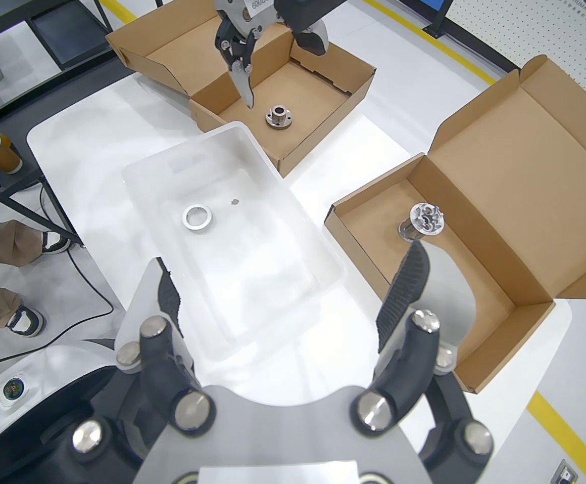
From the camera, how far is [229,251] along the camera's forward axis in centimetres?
40.6

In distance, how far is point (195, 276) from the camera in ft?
1.279

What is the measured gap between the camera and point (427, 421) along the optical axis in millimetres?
345

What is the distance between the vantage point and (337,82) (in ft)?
1.697

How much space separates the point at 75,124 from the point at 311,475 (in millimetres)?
686

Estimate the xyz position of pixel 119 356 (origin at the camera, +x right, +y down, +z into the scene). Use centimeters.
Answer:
(-5.5, 3.7, 7.7)

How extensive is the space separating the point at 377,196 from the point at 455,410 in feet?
1.408

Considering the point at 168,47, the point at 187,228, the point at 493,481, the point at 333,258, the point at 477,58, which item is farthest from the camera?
the point at 477,58

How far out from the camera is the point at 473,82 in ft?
4.265

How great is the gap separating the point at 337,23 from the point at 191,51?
4.625 ft

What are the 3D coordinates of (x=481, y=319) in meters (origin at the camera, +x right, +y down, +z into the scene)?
(0.316, 0.132, 0.393)

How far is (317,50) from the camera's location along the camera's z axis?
0.310 m

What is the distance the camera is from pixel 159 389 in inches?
2.58

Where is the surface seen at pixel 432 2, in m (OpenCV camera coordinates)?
(0.836, -1.427, 1.247)

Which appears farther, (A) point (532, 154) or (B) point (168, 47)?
(B) point (168, 47)

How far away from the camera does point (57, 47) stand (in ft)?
3.274

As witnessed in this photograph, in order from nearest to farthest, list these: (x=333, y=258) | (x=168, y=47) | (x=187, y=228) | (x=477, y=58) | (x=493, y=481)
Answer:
1. (x=333, y=258)
2. (x=187, y=228)
3. (x=168, y=47)
4. (x=493, y=481)
5. (x=477, y=58)

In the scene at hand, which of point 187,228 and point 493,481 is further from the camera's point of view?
point 493,481

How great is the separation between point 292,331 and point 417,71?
1.642 meters

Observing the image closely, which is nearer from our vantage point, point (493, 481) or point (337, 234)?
point (337, 234)

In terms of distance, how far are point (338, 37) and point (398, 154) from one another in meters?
1.360

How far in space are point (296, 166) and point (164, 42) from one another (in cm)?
41.7

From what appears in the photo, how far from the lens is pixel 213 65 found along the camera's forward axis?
0.450m
